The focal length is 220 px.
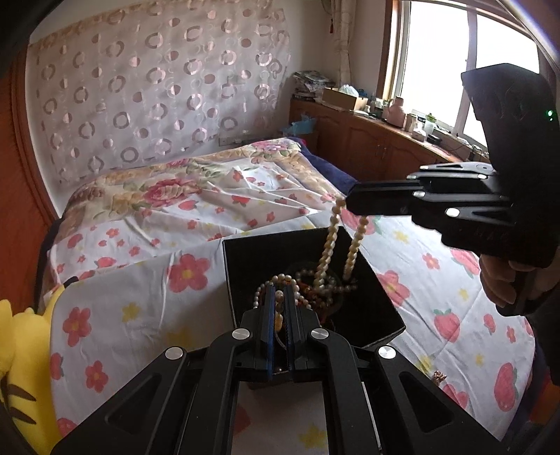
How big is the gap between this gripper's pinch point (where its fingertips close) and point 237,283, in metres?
0.10

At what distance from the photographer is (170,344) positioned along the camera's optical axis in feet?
0.56

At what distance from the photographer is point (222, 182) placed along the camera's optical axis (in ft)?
2.93

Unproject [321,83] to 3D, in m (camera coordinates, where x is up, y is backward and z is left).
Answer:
(1.461, -1.618, -0.390)

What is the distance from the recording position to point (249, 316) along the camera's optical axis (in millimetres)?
97

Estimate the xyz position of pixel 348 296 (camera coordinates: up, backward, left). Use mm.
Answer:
(-60, -209, -71)

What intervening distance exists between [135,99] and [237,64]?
35.16 inches

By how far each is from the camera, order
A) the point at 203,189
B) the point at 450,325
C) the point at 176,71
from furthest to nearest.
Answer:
the point at 176,71 → the point at 203,189 → the point at 450,325

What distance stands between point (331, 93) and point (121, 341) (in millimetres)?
1942

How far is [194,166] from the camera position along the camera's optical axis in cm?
102.7

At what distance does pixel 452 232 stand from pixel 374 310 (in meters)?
0.12

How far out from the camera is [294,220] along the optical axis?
31.9cm

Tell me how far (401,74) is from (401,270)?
201.8 cm

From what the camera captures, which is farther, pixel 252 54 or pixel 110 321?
pixel 252 54

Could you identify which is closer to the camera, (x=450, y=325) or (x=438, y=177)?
(x=438, y=177)

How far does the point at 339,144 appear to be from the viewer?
1588mm

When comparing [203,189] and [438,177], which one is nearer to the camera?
[438,177]

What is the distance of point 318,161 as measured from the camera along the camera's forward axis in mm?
1135

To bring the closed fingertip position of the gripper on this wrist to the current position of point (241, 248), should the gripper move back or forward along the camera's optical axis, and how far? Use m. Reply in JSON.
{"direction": "forward", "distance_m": 0.072}

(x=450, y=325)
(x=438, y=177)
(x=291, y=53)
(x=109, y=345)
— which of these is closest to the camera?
(x=438, y=177)

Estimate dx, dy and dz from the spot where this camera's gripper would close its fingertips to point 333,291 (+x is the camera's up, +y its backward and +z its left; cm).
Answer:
(-1.8, -7.5, -5.4)

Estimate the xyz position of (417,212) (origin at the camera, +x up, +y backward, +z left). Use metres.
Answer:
(0.014, -0.101, -0.076)

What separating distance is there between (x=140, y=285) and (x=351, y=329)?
24.0 centimetres

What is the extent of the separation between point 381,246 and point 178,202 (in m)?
0.76

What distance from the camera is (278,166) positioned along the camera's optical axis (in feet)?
3.49

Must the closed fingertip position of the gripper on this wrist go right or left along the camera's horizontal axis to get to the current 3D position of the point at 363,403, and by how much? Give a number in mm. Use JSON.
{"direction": "right", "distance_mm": 24}

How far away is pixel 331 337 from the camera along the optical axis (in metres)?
0.08
